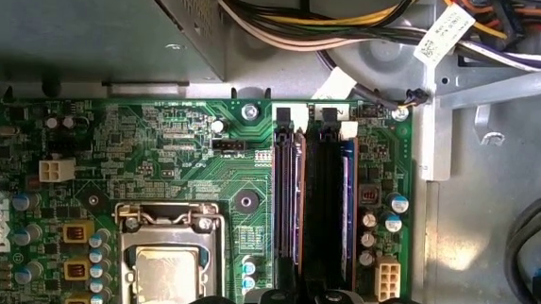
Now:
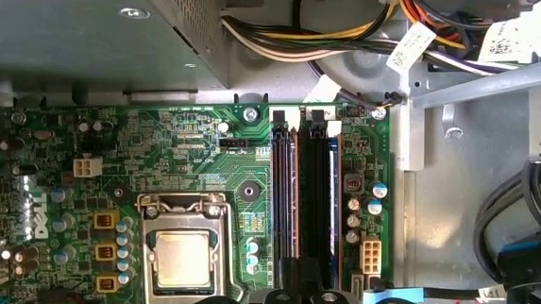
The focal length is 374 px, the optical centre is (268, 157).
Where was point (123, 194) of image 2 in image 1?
[99, 201]
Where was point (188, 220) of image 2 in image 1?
[174, 234]
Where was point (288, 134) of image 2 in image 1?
[293, 136]
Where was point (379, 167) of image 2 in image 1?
[398, 176]
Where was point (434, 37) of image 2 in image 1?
[473, 23]
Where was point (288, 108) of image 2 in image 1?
[294, 105]
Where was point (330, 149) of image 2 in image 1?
[344, 155]
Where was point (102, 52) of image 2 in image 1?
[50, 21]
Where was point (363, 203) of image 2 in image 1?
[380, 218]
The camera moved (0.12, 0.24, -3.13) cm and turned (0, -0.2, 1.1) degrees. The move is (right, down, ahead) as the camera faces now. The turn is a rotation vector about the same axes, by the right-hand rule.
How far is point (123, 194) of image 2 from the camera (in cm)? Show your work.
Match in image 1: (99, 201)
Lens distortion: small
With the camera's turn undone = (99, 201) rotated by (0, 0.2, -1.1) degrees = (101, 204)
Disparity in x = 101 - 123 = -22 px
Pixels from centre = 101 - 268 = -167 px
Depth = (focal length * move right - pixels from centre * move ahead) / disparity = (374 * 0.12 - (-167) * (-3.13)) / (-22) = (44.88 - 522.71) / (-22) = -477.83 / (-22) = 21.7 cm
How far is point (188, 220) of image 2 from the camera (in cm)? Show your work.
Match in image 1: (174, 234)
Lens distortion: small
With the camera's turn undone = (174, 234) rotated by (0, 0.2, -1.1) degrees = (177, 236)
Disparity in y = 236 - 220 = 16 px
Pixels from centre = 236 - 157 = 79 px
Depth = (focal length * move down - pixels from centre * move ahead) / disparity = (374 * 0.24 - 79 * (-3.13)) / 16 = (89.76 - (-247.27)) / 16 = 337.03 / 16 = 21.1 cm
